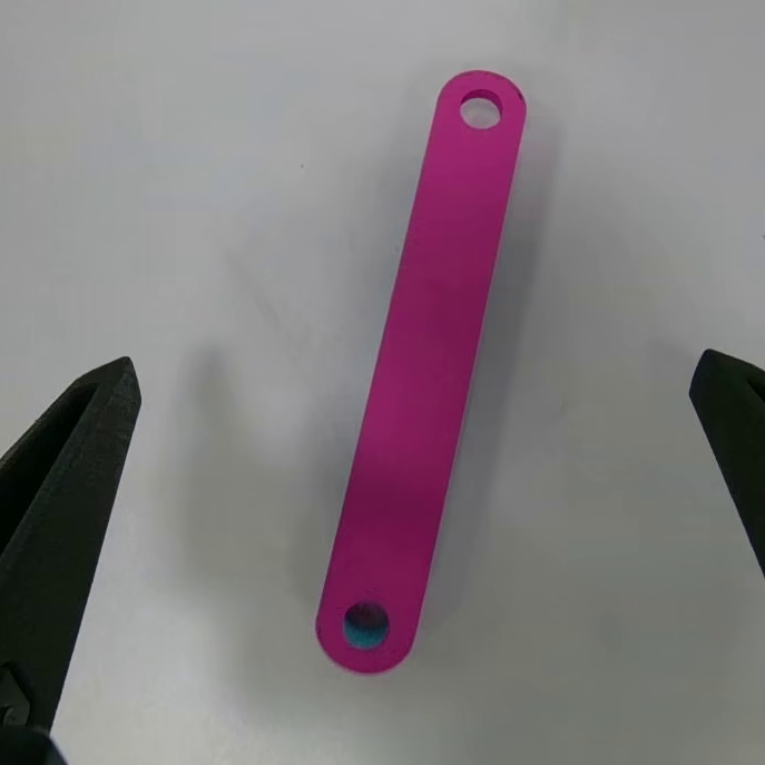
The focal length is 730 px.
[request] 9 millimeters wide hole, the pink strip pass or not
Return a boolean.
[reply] false
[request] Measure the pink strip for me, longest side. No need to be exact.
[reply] roughly 131 millimeters
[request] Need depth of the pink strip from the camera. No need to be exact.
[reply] roughly 144 millimeters
